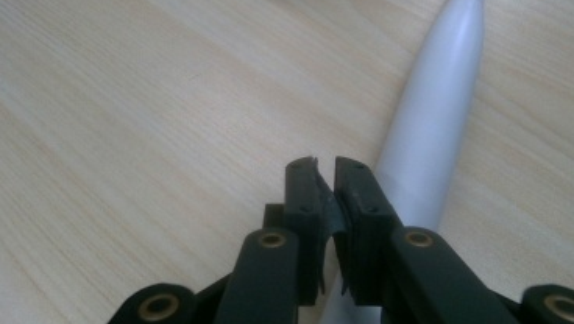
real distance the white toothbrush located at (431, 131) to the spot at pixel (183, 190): 9.5 cm
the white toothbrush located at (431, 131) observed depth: 11.3 cm
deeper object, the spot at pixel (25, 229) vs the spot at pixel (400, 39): the spot at pixel (400, 39)
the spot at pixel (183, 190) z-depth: 13.6 cm
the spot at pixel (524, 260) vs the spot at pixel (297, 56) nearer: the spot at pixel (524, 260)
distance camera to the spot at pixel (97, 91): 15.6 cm
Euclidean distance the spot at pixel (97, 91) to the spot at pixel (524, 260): 18.9 cm
